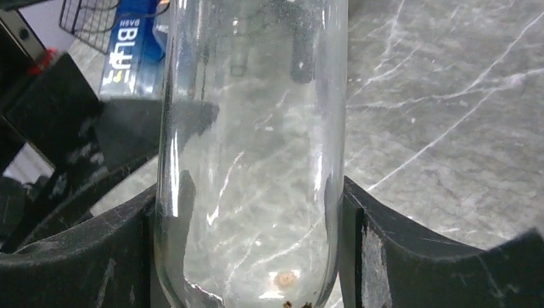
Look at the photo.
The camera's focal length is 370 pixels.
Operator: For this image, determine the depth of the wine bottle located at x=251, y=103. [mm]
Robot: around 113 millimetres
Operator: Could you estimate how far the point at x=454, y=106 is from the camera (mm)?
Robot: around 397 millimetres
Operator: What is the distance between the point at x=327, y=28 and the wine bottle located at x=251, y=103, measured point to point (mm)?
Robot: around 35 millimetres
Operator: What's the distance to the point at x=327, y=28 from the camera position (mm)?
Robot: around 118 millimetres
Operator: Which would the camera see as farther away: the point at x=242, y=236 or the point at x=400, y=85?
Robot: the point at x=400, y=85
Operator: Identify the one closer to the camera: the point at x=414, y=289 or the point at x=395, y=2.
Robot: the point at x=414, y=289
